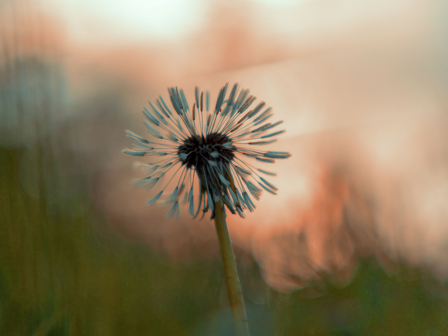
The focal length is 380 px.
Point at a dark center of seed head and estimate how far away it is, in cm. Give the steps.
Pixel: (205, 150)
Edge pixels: (177, 153), (233, 149)
Size in the image = sqrt((233 - 177)**2 + (153 - 149)**2) = 56 px
Actual size ~ 1.3 cm
Distance = focal length * actual size / size in the image = 380 * 1.3 / 56 = 8.8 cm
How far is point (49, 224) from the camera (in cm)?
7.8
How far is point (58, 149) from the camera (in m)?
0.085
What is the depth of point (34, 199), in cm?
7.6
